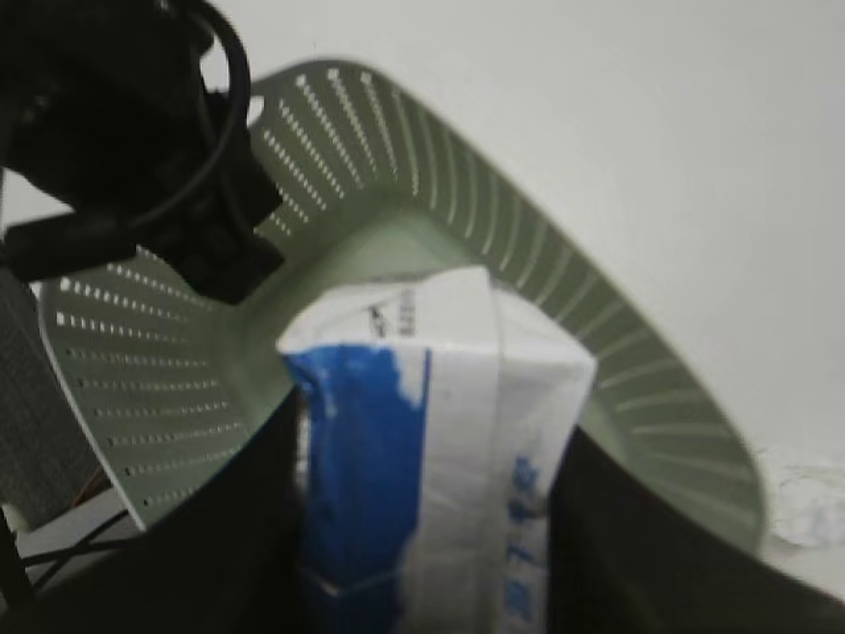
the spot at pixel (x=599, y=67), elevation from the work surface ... 0.0 cm
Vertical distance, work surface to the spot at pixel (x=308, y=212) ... 1.8 cm
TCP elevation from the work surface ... 18.6 cm
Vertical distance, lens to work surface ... 30.9 cm
